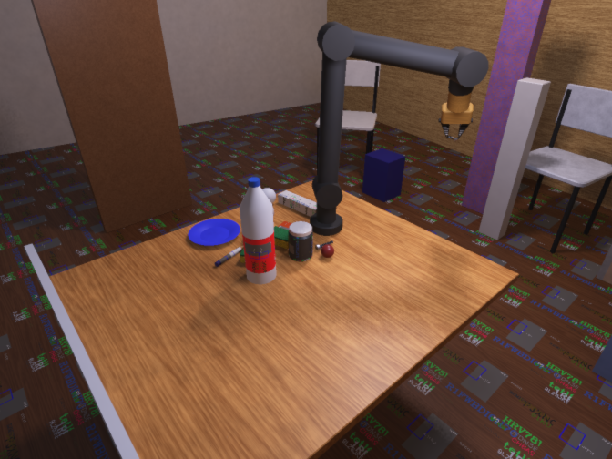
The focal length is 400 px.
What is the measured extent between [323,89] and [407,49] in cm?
25.1

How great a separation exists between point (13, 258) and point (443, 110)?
245.3 centimetres

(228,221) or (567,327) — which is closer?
(228,221)

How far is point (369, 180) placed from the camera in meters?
2.936

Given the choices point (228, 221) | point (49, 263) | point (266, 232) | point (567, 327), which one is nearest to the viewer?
point (266, 232)

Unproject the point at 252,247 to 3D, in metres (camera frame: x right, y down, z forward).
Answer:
(-0.145, 0.049, 1.091)

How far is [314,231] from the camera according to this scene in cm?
138.5

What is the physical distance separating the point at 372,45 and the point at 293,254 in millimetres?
632

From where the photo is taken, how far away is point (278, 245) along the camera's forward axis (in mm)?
1322

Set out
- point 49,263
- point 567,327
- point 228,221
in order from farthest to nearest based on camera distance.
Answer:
1. point 49,263
2. point 567,327
3. point 228,221

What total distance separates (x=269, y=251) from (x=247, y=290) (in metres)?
0.130

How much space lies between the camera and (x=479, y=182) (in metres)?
2.678

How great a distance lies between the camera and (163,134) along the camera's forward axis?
100.15 inches

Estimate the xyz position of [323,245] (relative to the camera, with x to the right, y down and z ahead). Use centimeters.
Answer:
(5.8, 5.3, 130.7)

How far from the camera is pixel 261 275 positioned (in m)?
1.141

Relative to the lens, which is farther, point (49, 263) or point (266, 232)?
point (49, 263)

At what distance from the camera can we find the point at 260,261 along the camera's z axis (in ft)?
3.661

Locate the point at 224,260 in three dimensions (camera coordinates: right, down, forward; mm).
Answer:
(-252, 95, 1242)

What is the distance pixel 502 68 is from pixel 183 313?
2.259 m

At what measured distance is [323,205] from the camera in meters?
1.320

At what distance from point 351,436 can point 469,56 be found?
1.265 meters

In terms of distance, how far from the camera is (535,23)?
6.924 ft
